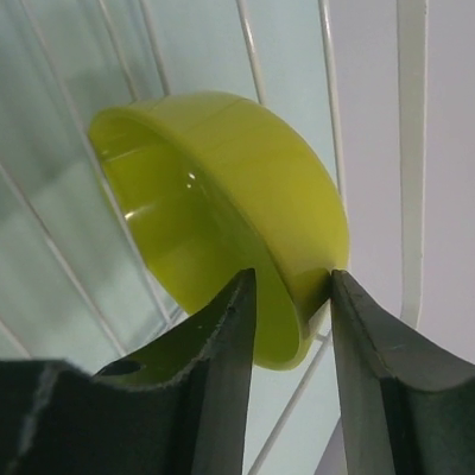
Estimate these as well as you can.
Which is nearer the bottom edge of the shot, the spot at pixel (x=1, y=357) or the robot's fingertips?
The spot at pixel (x=1, y=357)
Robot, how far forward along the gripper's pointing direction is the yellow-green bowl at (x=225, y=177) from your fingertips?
0.005 metres
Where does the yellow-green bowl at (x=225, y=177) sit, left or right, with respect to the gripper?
Left
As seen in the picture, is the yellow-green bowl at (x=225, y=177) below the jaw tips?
No
